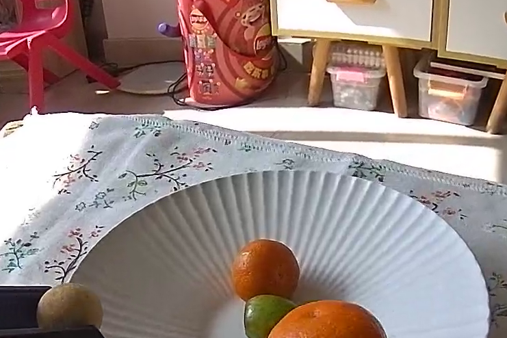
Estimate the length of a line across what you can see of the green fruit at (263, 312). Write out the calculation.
Physical size: about 2.4 cm
Edge pixels: (246, 334), (277, 296)
Size in pixels = sqrt((277 - 246)^2 + (334 - 296)^2) = 49 px
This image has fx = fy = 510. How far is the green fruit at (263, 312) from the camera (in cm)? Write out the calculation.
Depth = focal length * physical size / size in pixels = 510 * 2.4 / 49 = 25.0 cm
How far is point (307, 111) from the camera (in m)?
1.256
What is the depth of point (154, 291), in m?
0.271
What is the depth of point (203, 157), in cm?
41.6
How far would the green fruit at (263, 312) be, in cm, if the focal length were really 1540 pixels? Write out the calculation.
Depth = focal length * physical size / size in pixels = 1540 * 2.4 / 49 = 75.4 cm
